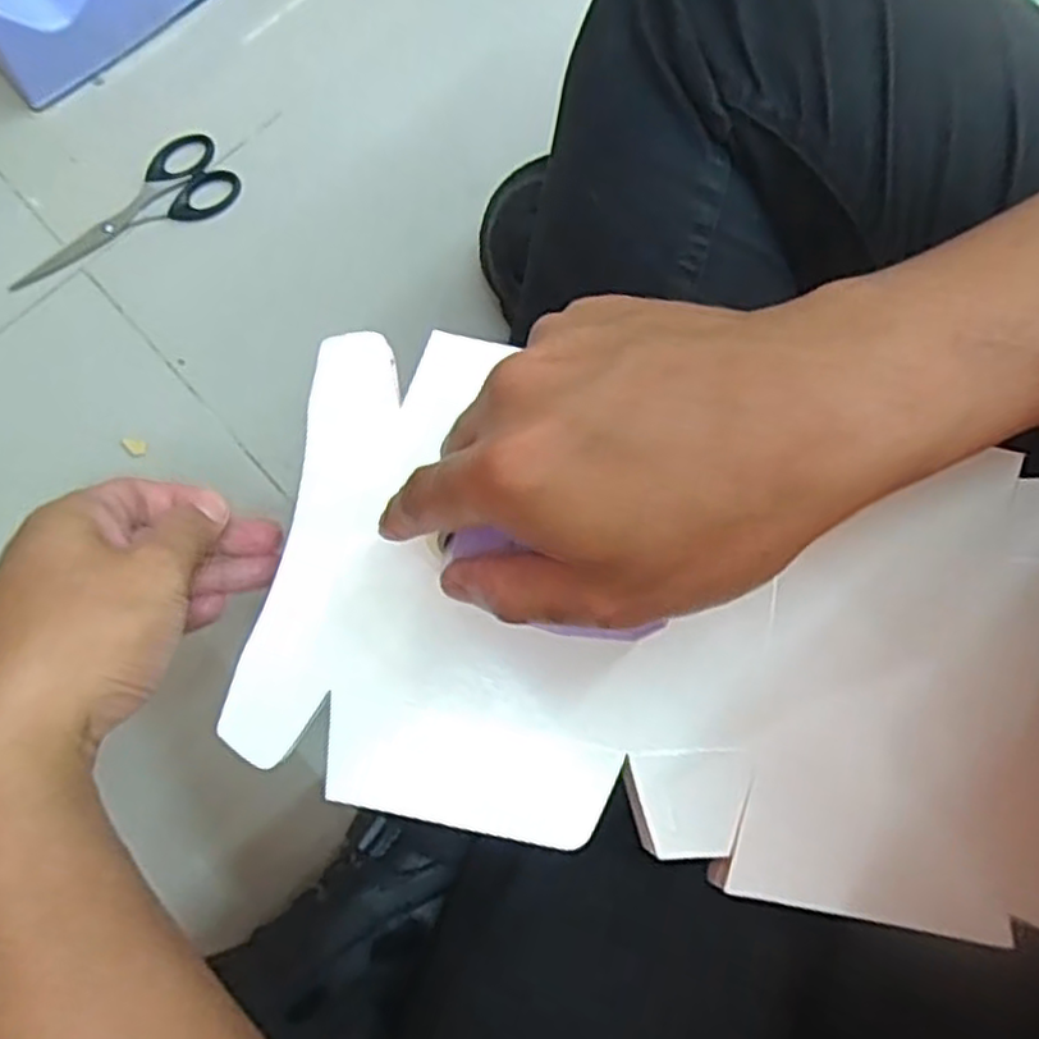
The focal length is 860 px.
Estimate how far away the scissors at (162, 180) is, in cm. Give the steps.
Edge pixels: (13, 283), (237, 199)
Actual size parallel to the image plane ≈ 15.5 cm
Size in pixels = √((237 − 13)² + (283 − 199)²) = 239 px
Distance from the camera = focal length × actual size ÷ size in pixels = 860 × 15.5 ÷ 239 = 55.8 cm
